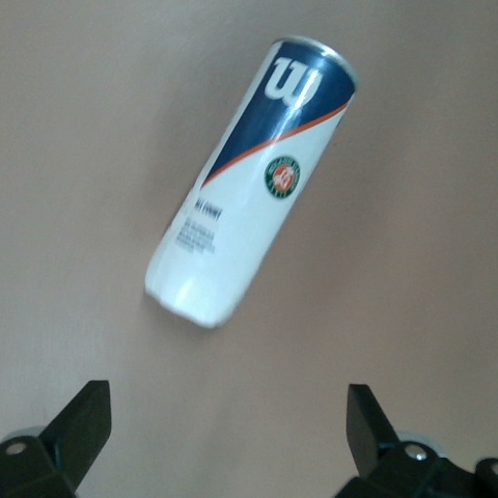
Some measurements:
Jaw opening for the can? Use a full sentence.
Measured across, the can comes to 6.9 cm.
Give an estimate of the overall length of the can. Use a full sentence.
The longest measurement of the can is around 21.2 cm.
